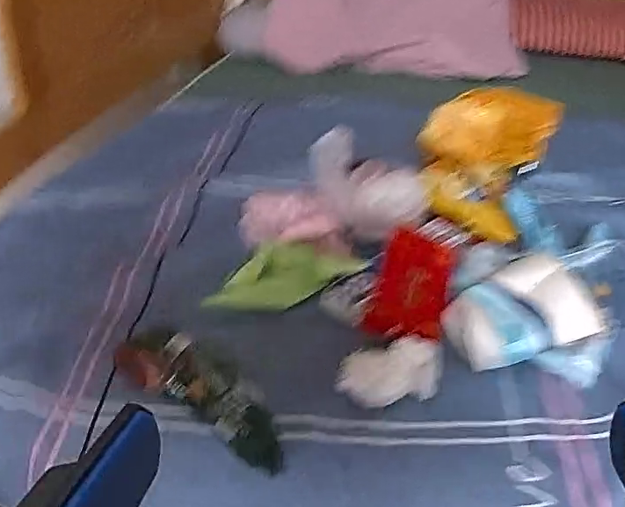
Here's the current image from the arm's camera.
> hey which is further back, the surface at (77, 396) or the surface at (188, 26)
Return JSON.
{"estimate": "surface at (188, 26)"}
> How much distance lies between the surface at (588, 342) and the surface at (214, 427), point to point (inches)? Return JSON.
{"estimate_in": 10.3}
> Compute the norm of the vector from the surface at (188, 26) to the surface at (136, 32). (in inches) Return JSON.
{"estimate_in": 7.4}
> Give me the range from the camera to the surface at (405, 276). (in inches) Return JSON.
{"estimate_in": 15.8}
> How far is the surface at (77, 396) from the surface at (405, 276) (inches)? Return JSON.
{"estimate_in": 10.6}
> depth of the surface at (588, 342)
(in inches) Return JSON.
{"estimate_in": 13.0}
